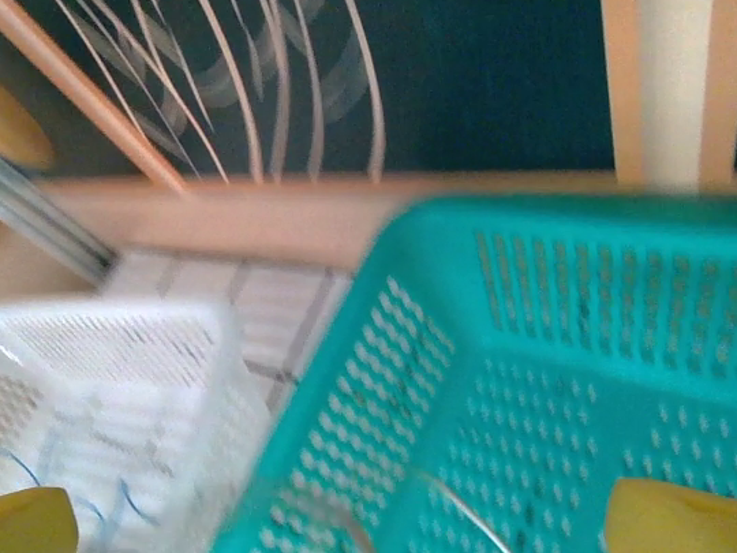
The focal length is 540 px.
**In this image, how far are the gripper's fingertips from the white basket at (126, 403)?**
43.3 centimetres.

**Would you say the teal basket at (526, 351) is less than 53 centimetres from the gripper's fingertips? Return a boolean.**
True

